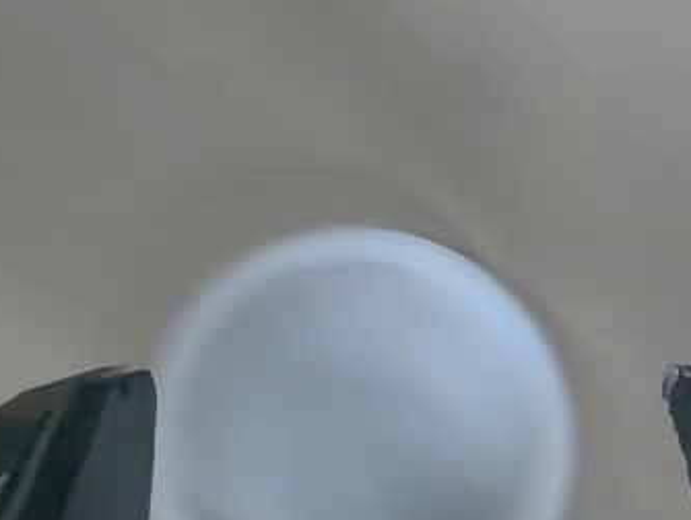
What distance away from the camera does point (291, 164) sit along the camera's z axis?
0.13 metres

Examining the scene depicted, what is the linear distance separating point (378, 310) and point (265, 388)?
0.068 feet

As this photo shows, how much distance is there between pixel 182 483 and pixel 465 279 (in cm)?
5.2

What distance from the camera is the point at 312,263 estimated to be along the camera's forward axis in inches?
4.85

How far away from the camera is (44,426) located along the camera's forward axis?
0.07 m

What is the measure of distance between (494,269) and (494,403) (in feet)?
0.07

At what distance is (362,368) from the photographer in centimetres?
12.1

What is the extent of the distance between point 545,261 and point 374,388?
0.113 ft

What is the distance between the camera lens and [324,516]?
114 mm

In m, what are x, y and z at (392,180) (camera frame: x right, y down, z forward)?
(0.007, -0.013, 0.131)

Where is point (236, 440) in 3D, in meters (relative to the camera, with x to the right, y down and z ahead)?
(-0.016, 0.026, 0.116)

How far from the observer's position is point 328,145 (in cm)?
13.2

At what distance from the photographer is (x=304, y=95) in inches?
5.29

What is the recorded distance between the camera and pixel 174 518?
4.37 inches

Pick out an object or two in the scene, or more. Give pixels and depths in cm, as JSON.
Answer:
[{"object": "round white plastic lid", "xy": [370, 442], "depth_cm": 11.8}]
